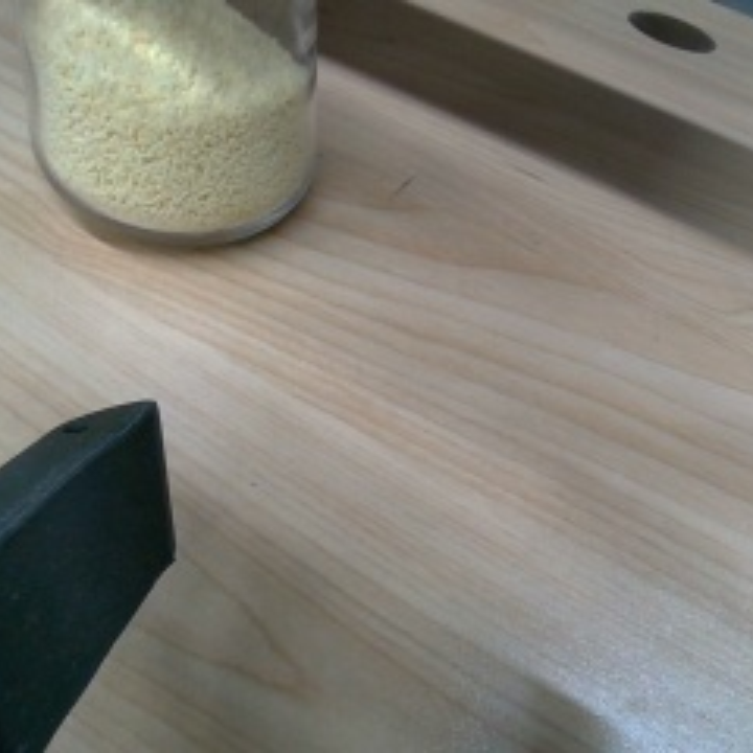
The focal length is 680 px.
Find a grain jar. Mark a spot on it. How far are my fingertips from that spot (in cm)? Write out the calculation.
Where the fingertips would meet: at (489, 416), depth ≈ 11.2 cm
Grain jar: at (177, 117), depth ≈ 8.9 cm
Ahead = object depth − fingertip depth = 8.9 − 11.2 = -2.3 cm
Right of the fingertips ≈ -4.3 cm
Down from the fingertips ≈ -4.0 cm
Total distance = √(ahead² + right² + down²) = √((-2.3)² + (-4.3)² + (-4.0)²) = 6.3 cm
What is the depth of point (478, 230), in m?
0.126
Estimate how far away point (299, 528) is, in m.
0.080
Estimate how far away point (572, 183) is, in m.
0.145
